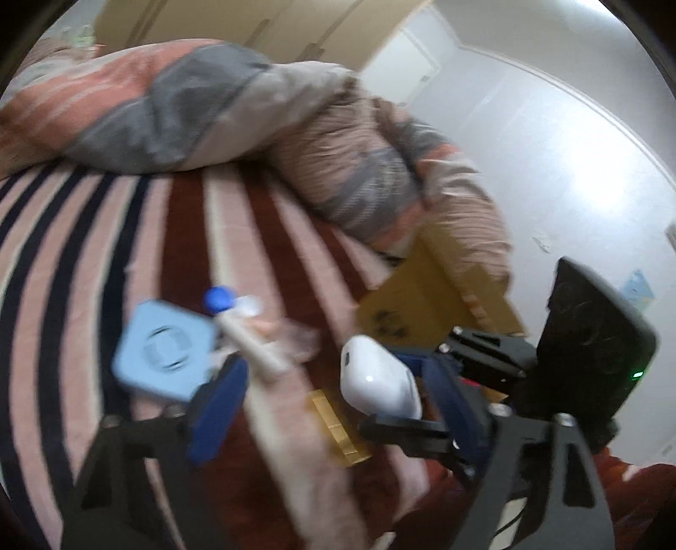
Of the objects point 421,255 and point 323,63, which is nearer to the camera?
point 421,255

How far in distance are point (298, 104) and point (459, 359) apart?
1.634 feet

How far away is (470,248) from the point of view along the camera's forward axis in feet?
1.45

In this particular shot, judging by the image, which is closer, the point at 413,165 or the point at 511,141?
the point at 413,165

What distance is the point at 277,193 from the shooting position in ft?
1.83

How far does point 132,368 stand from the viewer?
0.15m

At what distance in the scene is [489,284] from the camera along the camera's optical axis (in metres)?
0.37

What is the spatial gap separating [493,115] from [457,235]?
2.35m

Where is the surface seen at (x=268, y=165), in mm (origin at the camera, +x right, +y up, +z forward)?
(-185, 326, 627)

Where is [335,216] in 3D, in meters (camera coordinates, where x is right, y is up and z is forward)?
(-0.003, 0.160, 0.581)

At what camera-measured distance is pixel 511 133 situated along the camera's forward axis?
162.6 cm

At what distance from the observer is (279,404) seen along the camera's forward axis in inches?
9.24

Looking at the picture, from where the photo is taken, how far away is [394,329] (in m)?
0.33

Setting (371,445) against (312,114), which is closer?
(371,445)

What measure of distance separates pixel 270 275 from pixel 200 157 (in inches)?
11.20

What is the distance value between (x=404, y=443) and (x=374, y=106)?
872mm

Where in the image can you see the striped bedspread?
[85,253]

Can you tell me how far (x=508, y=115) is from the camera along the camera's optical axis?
161.6 centimetres
